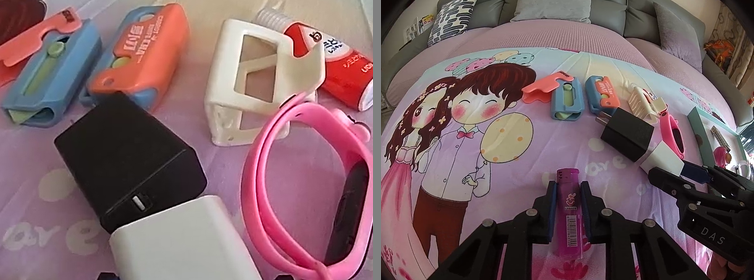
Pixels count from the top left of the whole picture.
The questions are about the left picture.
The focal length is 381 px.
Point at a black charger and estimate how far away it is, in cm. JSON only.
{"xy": [131, 160], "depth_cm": 13.4}
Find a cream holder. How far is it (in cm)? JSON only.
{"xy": [256, 80], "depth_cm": 15.5}
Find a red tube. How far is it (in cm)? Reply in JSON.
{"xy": [344, 65], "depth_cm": 15.2}
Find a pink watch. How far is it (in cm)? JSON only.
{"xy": [315, 197], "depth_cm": 14.2}
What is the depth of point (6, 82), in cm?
21.4
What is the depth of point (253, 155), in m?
0.121
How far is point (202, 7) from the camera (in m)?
0.214
